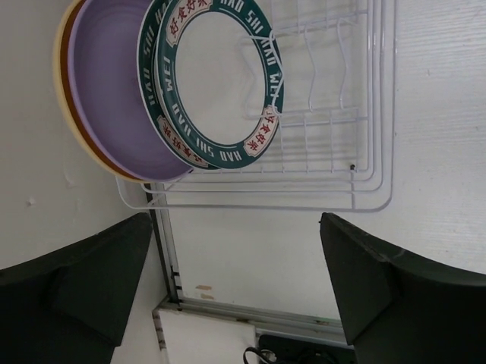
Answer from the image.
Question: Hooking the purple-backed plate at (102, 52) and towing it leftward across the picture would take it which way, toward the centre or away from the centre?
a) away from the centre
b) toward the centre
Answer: a

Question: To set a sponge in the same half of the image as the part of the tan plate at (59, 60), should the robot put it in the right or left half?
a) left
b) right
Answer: a

